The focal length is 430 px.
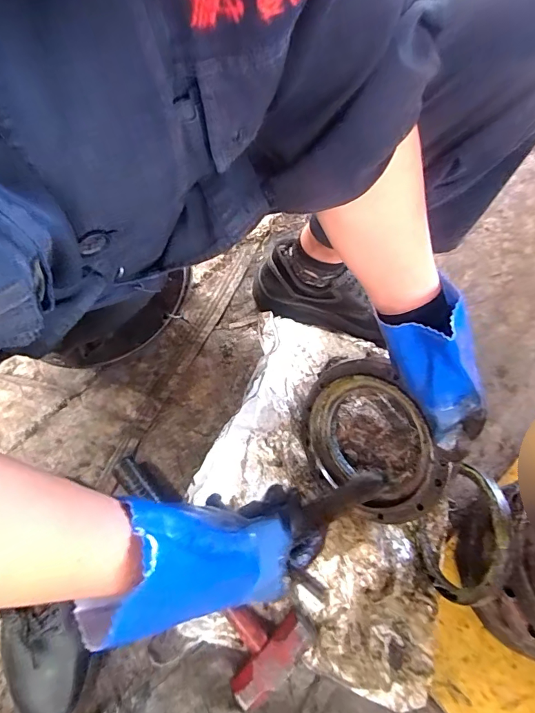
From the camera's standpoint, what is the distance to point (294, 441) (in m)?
0.60

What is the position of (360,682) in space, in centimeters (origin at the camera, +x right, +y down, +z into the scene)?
(10.8, 37.8, 49.7)

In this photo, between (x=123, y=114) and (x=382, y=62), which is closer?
(x=123, y=114)

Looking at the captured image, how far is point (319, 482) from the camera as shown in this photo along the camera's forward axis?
1.932ft

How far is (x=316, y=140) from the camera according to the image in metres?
0.27

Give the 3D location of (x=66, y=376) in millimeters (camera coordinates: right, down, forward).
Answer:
(-301, 30, 641)

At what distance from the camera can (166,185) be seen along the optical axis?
233mm

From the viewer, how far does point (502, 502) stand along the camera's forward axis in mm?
456

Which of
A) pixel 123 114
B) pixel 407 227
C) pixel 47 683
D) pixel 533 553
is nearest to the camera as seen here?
pixel 123 114

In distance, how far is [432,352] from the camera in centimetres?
36.9

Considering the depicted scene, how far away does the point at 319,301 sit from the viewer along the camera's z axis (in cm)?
63.5

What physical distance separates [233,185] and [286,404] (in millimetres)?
336

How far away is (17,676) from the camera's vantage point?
0.48 metres

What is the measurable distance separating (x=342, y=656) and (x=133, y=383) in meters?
0.45

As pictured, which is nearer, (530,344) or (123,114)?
(123,114)

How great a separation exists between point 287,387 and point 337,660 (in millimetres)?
338

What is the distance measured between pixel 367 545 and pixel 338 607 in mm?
82

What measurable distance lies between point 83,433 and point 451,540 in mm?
530

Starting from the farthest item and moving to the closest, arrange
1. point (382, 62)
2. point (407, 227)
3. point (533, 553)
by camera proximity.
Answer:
point (533, 553), point (407, 227), point (382, 62)

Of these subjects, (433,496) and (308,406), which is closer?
(433,496)

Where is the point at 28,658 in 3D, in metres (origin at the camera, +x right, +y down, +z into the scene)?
(-0.266, 0.335, 0.477)

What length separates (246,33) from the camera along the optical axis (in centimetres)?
18.8

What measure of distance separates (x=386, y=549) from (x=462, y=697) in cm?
17.5
